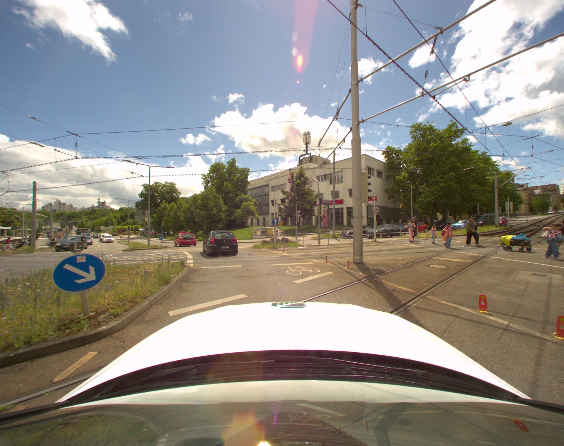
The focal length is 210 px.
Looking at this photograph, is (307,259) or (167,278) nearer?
(167,278)

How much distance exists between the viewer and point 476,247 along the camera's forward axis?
11.3 metres

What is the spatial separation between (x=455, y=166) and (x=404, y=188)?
7490 millimetres

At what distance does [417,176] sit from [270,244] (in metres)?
34.4

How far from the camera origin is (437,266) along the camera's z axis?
23.4 feet

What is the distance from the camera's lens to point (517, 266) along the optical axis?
21.9 feet

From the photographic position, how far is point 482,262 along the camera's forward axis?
752 centimetres

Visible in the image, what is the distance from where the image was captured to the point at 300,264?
27.6ft

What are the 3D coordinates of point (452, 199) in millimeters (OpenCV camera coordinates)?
(25139, -3330, 31878)

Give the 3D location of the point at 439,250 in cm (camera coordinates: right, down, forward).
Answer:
(782, 145, 1075)

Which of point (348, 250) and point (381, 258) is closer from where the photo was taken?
point (381, 258)

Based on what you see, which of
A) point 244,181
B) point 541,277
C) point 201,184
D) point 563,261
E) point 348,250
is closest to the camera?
point 541,277

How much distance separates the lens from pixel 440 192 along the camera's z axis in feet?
100

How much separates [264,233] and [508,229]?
27.7m

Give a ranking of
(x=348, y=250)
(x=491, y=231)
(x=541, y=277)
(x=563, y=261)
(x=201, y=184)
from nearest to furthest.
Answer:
(x=541, y=277)
(x=563, y=261)
(x=348, y=250)
(x=491, y=231)
(x=201, y=184)

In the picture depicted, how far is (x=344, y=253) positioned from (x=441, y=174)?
105 feet

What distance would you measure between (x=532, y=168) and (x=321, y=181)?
28.2 m

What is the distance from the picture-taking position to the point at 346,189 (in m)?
38.0

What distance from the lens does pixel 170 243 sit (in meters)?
41.0

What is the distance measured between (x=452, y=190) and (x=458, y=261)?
30532 mm

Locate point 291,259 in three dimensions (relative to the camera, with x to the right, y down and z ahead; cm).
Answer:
(27, 172, 990)

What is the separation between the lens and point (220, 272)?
765cm

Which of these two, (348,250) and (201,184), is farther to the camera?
(201,184)
